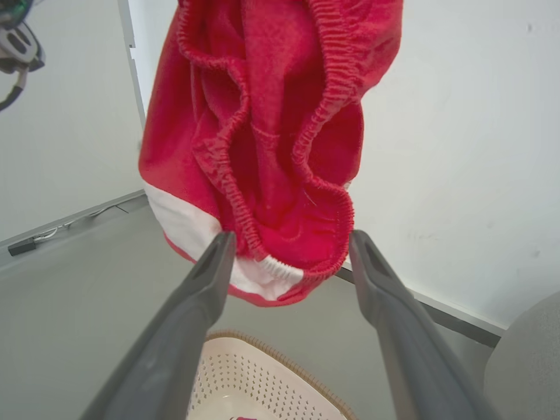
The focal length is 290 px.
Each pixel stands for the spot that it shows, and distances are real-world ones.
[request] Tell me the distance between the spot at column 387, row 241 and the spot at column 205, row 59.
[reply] around 58.0 centimeters
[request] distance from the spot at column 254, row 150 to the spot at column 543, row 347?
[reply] around 42.3 centimeters
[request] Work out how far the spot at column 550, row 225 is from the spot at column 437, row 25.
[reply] around 37.9 centimeters
